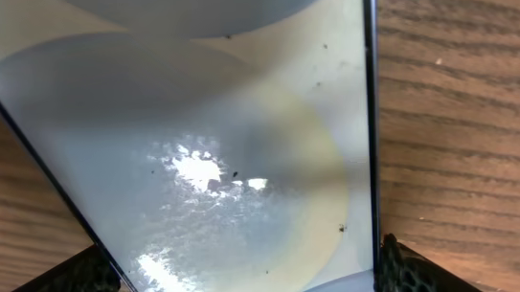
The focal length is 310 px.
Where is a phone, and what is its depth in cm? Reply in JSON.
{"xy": [177, 82], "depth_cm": 6.8}
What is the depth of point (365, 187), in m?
0.09
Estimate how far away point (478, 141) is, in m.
0.08
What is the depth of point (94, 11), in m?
0.06
